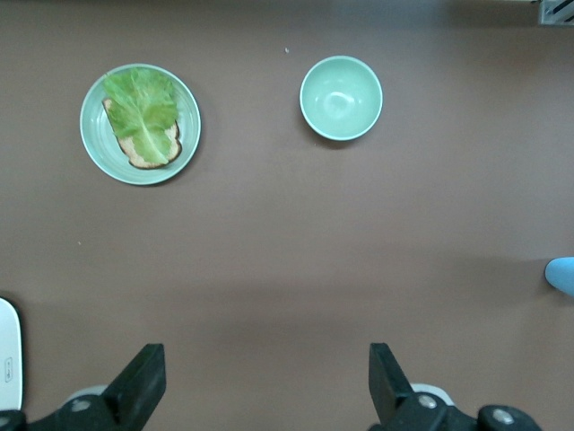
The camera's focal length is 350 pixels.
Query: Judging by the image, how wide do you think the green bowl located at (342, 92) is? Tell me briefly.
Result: Something like 13.4 centimetres.
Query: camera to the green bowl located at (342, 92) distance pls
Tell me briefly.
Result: Estimated at 59.5 centimetres.
